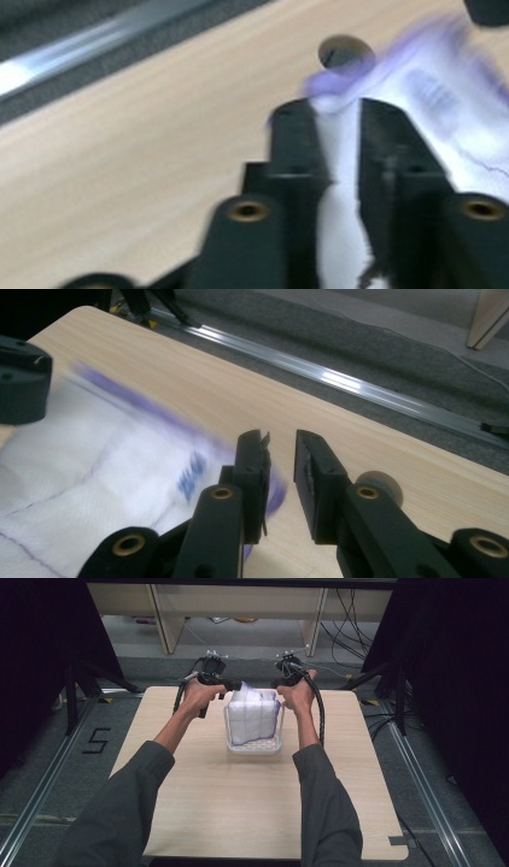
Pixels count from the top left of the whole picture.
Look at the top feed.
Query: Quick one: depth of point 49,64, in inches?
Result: about 42.8 in
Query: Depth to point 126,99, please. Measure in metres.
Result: about 0.334 m
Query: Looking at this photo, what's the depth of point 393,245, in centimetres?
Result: about 7.0 cm
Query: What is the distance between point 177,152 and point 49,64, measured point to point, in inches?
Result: about 35.3 in
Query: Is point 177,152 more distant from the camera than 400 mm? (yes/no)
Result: no
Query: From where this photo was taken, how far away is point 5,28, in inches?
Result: about 45.1 in
